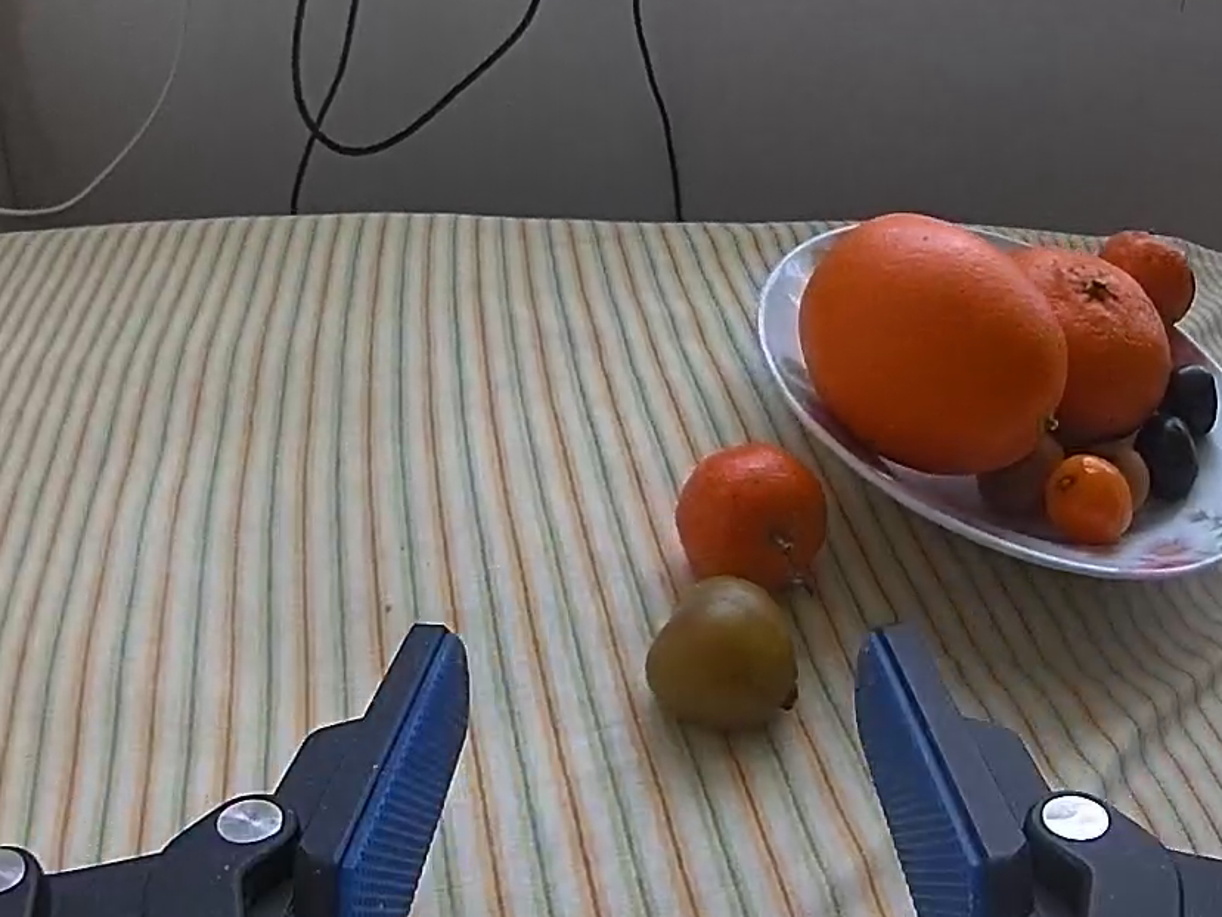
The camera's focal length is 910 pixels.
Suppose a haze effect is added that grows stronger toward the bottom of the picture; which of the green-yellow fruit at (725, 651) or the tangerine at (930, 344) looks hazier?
The green-yellow fruit
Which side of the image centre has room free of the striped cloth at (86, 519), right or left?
Right
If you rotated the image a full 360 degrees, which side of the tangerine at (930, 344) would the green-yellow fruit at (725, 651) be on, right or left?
Left
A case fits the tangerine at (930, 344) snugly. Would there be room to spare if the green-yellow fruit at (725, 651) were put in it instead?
Yes
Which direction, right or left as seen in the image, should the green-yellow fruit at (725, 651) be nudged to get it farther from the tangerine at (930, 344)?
Left
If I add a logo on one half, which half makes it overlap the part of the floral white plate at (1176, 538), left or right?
Right
